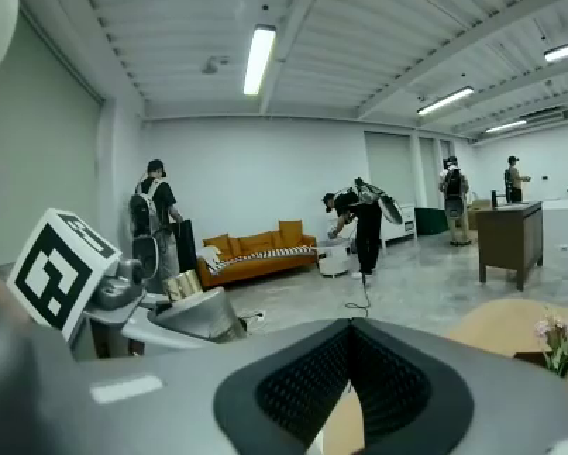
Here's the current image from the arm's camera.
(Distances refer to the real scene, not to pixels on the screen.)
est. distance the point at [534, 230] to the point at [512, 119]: 13.5 feet
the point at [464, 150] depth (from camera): 13.7 feet
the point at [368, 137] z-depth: 13.5 feet
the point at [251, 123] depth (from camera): 11.6 feet
